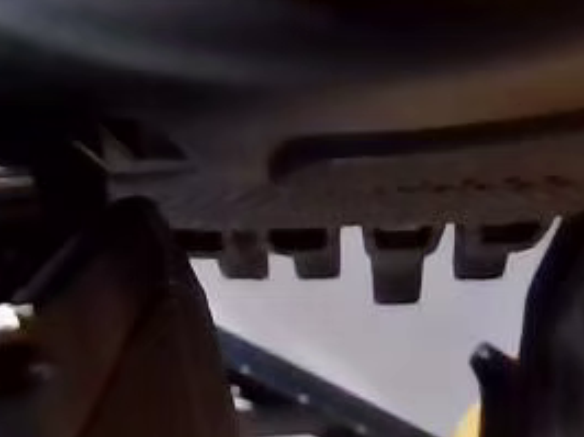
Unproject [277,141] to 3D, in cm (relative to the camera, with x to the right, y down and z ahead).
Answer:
(-0.1, -0.7, 6.5)

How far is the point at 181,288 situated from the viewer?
69 mm

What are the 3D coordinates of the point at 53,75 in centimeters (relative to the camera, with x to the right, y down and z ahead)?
(-2.0, -1.2, 6.0)

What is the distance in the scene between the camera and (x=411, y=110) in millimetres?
61

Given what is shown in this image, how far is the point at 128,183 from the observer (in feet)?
0.229

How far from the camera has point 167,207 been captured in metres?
0.074

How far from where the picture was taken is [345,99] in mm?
60

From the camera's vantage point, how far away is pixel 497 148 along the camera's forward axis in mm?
64

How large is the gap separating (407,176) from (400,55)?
0.015 metres

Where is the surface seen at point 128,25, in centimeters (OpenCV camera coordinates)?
(-1.3, -1.5, 5.7)

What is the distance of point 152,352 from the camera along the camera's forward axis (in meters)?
0.062

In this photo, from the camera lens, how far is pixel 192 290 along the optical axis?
0.233ft

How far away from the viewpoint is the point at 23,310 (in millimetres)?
51

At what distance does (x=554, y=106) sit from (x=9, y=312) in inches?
1.91

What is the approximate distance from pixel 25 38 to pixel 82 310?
23mm
